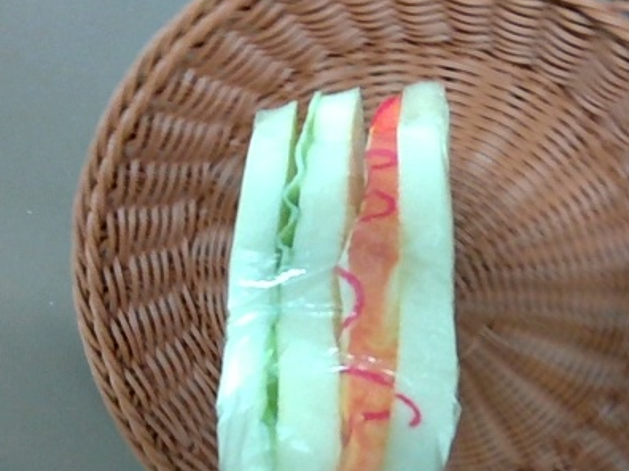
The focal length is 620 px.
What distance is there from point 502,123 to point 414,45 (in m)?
0.052

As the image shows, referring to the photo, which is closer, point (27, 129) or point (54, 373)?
point (27, 129)

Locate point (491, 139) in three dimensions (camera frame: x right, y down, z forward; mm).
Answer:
(79, -43, 271)

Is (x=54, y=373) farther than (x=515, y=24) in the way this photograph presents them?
Yes

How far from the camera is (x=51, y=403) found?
368mm

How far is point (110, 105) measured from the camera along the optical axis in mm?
266

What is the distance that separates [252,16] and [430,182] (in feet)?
0.471

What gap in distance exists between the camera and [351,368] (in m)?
0.116

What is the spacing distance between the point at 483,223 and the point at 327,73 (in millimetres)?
98

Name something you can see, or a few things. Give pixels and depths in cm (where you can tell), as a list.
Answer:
- round reddish-brown wicker basket (591, 282): 26.8 cm
- clear-wrapped sandwich (346, 365)

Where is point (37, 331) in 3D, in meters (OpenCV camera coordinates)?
(-0.153, 0.054, 0.361)

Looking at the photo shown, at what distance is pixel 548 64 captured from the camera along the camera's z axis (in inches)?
9.96

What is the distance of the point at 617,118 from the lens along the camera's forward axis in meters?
0.247

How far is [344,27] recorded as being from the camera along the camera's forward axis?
269 millimetres

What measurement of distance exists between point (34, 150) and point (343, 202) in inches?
10.07

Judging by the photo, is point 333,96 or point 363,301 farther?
point 333,96

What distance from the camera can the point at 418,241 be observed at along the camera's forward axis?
131mm

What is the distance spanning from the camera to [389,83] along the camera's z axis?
0.916 feet
